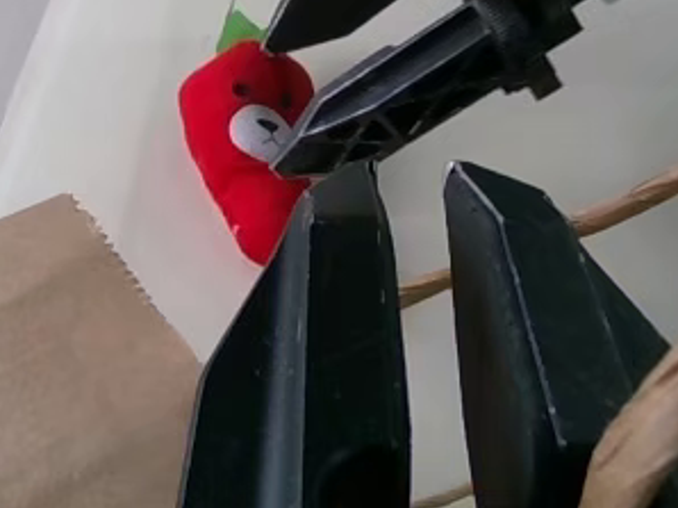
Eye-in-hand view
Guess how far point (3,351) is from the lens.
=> 16.1cm
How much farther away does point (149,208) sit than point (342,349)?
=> 24.7cm
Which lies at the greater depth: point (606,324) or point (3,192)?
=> Point (3,192)
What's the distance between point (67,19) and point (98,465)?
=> 29.7cm
